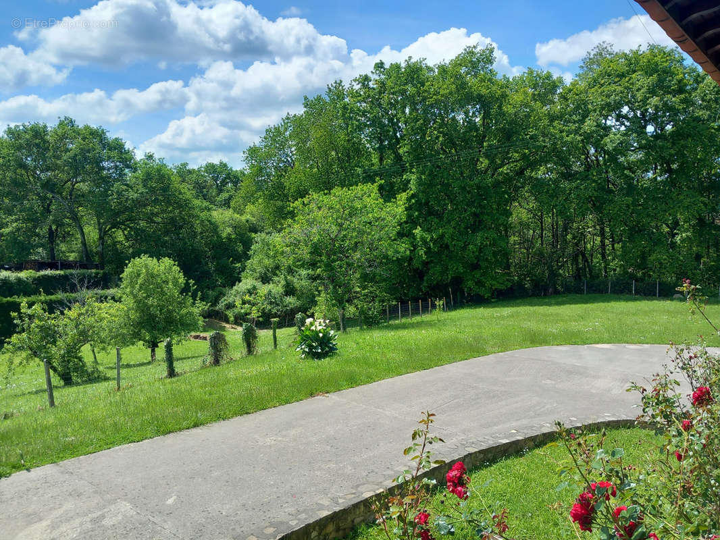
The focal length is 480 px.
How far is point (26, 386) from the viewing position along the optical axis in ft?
56.3

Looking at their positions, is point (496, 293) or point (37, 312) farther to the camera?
point (496, 293)

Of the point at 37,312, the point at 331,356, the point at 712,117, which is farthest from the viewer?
the point at 712,117

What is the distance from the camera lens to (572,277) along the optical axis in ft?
115

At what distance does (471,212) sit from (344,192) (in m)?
12.2

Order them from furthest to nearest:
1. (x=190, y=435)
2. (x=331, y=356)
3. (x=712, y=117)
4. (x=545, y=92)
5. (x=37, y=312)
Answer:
(x=545, y=92) > (x=712, y=117) > (x=37, y=312) > (x=331, y=356) > (x=190, y=435)

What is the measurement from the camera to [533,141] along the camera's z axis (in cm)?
3000

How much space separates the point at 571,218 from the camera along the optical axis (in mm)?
30609

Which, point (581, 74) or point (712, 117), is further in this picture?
point (581, 74)

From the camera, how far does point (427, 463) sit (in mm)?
3254

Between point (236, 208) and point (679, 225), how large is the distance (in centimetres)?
4228

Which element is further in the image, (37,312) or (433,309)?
(433,309)

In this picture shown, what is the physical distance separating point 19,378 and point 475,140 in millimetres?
27074

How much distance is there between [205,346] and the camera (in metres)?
26.2

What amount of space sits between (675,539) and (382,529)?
272 cm

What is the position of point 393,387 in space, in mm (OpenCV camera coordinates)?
(661, 2317, 9477)

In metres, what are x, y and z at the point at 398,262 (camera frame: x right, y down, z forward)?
(2.48, -0.50, 30.64)

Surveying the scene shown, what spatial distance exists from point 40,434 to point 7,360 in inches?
436

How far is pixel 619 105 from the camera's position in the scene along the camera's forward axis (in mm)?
28641

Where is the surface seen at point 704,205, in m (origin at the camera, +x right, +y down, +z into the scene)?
(19.54, -3.66, 27.16)

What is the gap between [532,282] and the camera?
111ft

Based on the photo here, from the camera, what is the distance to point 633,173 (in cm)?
2972

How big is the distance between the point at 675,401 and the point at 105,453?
653 centimetres
